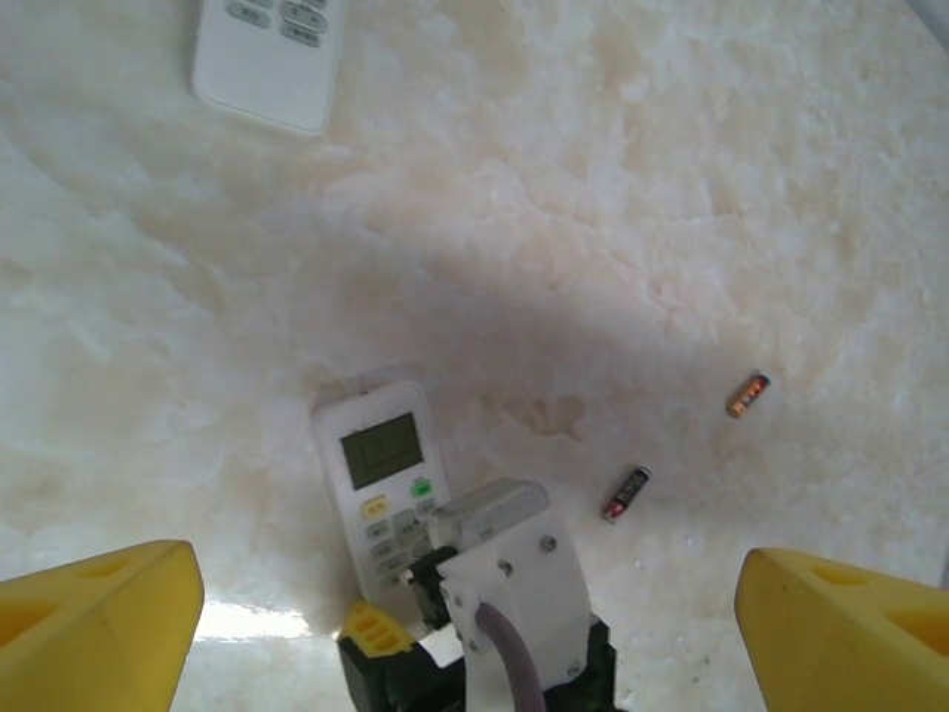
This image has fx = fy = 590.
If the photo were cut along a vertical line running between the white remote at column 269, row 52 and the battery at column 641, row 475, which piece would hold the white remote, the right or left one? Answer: left
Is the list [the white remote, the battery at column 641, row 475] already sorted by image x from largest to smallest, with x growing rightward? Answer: no
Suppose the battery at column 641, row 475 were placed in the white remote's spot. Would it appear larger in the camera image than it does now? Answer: yes
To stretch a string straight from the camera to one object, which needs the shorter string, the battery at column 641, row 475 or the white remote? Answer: the white remote
